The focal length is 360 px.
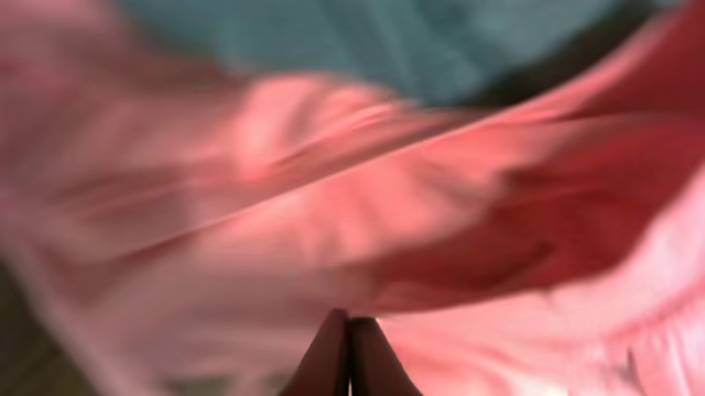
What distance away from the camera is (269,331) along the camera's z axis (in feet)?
0.415

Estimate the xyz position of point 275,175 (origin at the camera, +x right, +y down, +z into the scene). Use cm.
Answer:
(-2.5, -0.7, 12.2)

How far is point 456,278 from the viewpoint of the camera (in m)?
0.117

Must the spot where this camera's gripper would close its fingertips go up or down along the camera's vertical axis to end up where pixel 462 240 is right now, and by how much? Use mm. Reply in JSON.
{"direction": "up", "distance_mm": 21}

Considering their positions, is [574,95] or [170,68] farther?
[170,68]

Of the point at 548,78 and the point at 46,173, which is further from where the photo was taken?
the point at 46,173

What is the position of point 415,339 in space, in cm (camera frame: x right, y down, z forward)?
(2.2, 4.7, 11.8)

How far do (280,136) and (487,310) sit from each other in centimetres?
8.8

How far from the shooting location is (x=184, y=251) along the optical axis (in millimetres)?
129

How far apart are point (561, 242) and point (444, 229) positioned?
0.118ft

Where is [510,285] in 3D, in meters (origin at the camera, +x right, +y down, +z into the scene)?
(0.051, 0.028, 0.113)

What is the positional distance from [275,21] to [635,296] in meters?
0.140

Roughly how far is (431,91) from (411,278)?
0.200 feet

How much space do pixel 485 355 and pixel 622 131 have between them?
0.081 meters

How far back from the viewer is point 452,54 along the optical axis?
0.351ft

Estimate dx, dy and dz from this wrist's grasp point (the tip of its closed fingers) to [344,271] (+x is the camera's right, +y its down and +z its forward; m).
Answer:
(-0.002, -0.009, 0.028)

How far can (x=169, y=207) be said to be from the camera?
0.130 meters

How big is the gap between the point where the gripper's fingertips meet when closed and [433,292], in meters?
0.036

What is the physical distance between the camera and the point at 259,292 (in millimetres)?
126

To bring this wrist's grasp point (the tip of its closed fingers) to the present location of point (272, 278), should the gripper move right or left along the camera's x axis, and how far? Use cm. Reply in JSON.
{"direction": "left", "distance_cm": 2.7}

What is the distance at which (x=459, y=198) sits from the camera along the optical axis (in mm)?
116

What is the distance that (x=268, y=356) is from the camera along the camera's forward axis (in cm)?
12.6

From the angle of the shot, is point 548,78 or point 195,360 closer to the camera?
point 548,78

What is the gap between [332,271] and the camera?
12.3 centimetres

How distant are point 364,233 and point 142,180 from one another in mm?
84
